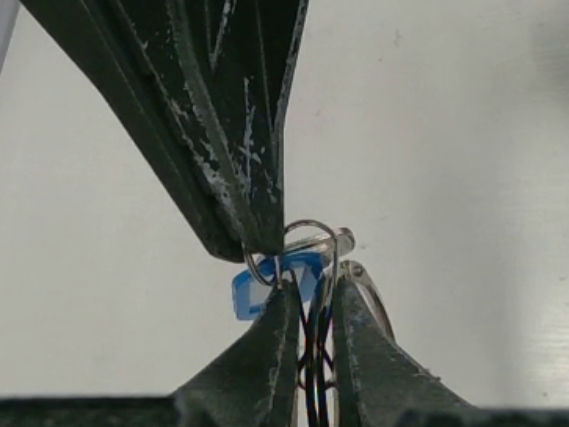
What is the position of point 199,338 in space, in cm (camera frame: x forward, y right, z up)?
(55.7, -7.5, -11.2)

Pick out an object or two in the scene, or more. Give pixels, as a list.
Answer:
- blue-headed metal key (251, 292)
- thin silver wire keyring (311, 228)

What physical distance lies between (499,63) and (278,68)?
1.404 feet

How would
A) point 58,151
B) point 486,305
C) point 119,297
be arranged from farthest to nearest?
point 58,151, point 119,297, point 486,305

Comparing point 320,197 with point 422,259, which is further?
point 320,197

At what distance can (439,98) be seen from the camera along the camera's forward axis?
20.65 inches

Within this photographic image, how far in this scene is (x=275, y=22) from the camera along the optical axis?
136 millimetres

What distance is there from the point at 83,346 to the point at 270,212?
541mm

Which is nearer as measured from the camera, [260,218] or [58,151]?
[260,218]

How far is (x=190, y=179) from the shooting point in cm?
11.5

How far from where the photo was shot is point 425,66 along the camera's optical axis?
0.540m

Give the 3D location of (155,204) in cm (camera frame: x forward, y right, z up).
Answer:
(62.9, -12.8, 0.8)

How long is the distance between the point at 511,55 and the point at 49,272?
506 millimetres

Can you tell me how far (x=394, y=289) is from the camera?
0.490 m

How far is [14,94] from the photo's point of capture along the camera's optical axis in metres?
0.787

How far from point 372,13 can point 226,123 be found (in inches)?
20.06

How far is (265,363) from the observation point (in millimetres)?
95

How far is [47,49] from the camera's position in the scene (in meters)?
0.787
